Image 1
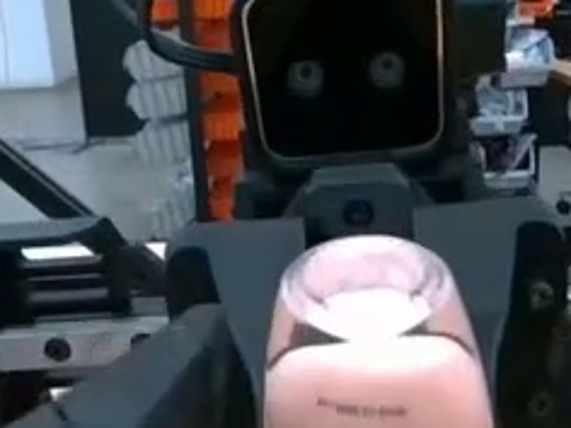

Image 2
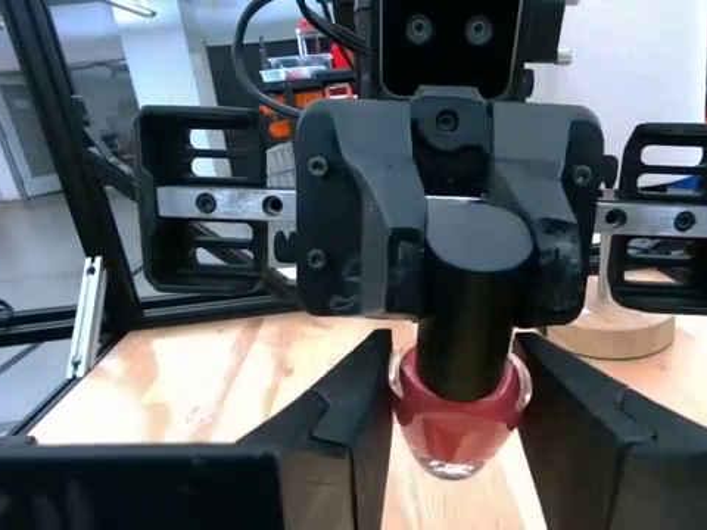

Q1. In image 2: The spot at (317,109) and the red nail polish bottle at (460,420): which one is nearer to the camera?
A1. the red nail polish bottle at (460,420)

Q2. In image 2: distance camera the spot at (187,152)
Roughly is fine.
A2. 6 inches

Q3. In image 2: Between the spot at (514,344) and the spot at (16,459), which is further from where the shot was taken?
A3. the spot at (514,344)

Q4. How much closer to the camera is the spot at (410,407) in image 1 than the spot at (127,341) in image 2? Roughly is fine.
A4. 22 inches

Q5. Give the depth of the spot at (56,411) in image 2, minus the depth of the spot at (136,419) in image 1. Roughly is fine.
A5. 17 inches

